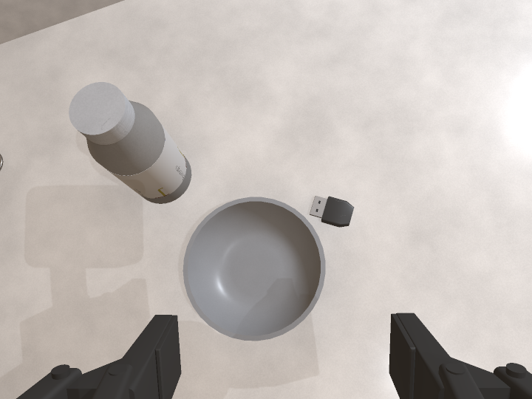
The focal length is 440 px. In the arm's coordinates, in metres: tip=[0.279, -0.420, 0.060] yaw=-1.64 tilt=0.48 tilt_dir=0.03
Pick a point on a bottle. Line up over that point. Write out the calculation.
Bottle: pixel (130, 142)
Going straight down, the gripper lands at: (294, 333)
Offset right in the picture ~ -0.085 m
Offset up in the picture ~ 0.101 m
Picture right, in the arm's axes = (cos(yaw), sin(yaw)) = (cos(-1.64), sin(-1.64)) = (-0.069, -0.998)
Picture up, in the arm's axes = (-sin(yaw), cos(yaw)) = (0.998, -0.069)
Move = offset right * picture right + offset up * picture up = -0.085 * (-0.069, -0.998) + 0.101 * (0.998, -0.069) = (0.107, 0.078) m
New position = tip + move = (0.279, -0.420) + (0.107, 0.078) = (0.386, -0.342) m
Length of the move = sqrt(0.107**2 + 0.078**2) = 0.132 m
Lined up already (within 0.02 m)? 0.132 >= 0.02, so no
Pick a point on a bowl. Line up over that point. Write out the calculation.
Bowl: pixel (254, 268)
Going straight down, the gripper lands at: (294, 333)
Offset right in the picture ~ -0.026 m
Offset up in the picture ~ 0.042 m
Picture right, in the arm's axes = (cos(yaw), sin(yaw)) = (cos(-1.64), sin(-1.64)) = (-0.069, -0.998)
Picture up, in the arm's axes = (-sin(yaw), cos(yaw)) = (0.998, -0.069)
Move = offset right * picture right + offset up * picture up = -0.026 * (-0.069, -0.998) + 0.042 * (0.998, -0.069) = (0.044, 0.023) m
New position = tip + move = (0.279, -0.420) + (0.044, 0.023) = (0.323, -0.397) m
Length of the move = sqrt(0.044**2 + 0.023**2) = 0.050 m
Lined up already (within 0.02 m)? 0.050 >= 0.02, so no
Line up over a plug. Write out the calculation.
Plug: pixel (332, 210)
Going straight down, the gripper lands at: (294, 333)
Offset right in the picture ~ 0.028 m
Offset up in the picture ~ 0.081 m
Picture right, in the arm's axes = (cos(yaw), sin(yaw)) = (cos(-1.64), sin(-1.64)) = (-0.069, -0.998)
Picture up, in the arm's axes = (-sin(yaw), cos(yaw)) = (0.998, -0.069)
Move = offset right * picture right + offset up * picture up = 0.028 * (-0.069, -0.998) + 0.081 * (0.998, -0.069) = (0.079, -0.034) m
New position = tip + move = (0.279, -0.420) + (0.079, -0.034) = (0.358, -0.454) m
Length of the move = sqrt(0.079**2 + (-0.034)**2) = 0.086 m
Lined up already (within 0.02 m)? 0.086 >= 0.02, so no
